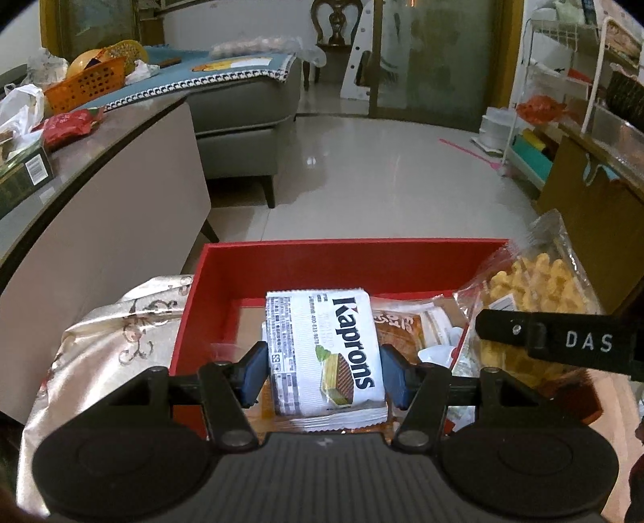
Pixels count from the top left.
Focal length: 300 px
Do you see a grey sofa anywhere? (yes/no)
yes

Give a pixel on the open red box, and its distance along the optical axis in centimeters.
354,246, 24.1 centimetres

